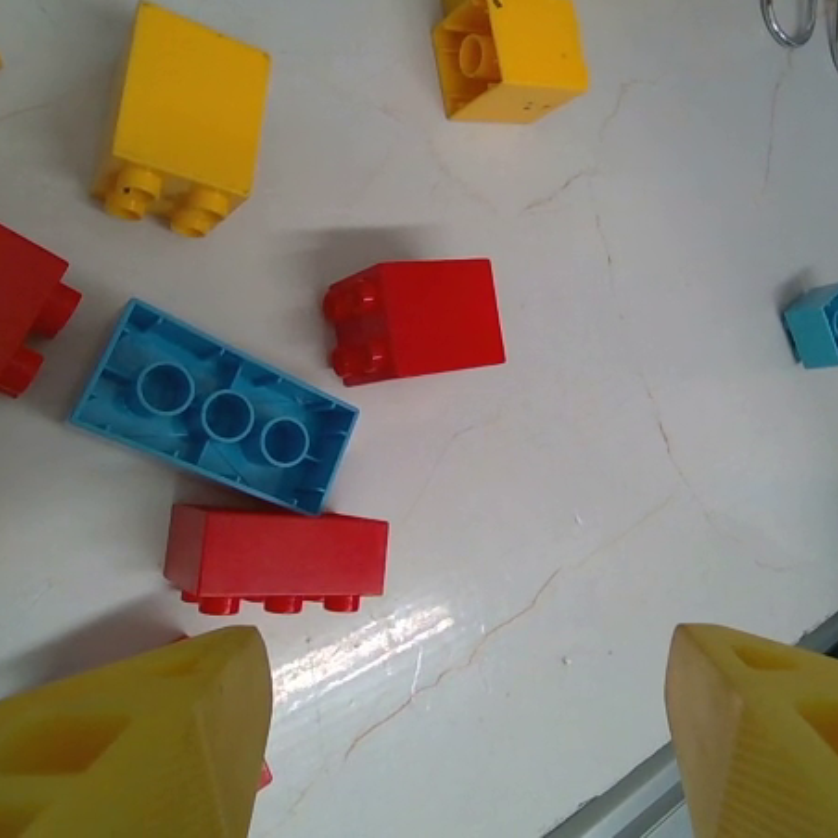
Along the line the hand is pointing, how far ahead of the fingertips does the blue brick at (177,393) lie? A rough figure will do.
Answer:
0.09 m.
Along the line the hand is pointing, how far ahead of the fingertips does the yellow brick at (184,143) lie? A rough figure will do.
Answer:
0.11 m.
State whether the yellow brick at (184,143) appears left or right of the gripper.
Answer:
Confirmed: left.
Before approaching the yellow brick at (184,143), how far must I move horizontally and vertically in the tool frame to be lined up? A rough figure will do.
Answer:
Move the gripper 0.06 m left and 0.05 m up.
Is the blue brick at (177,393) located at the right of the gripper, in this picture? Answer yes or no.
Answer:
no
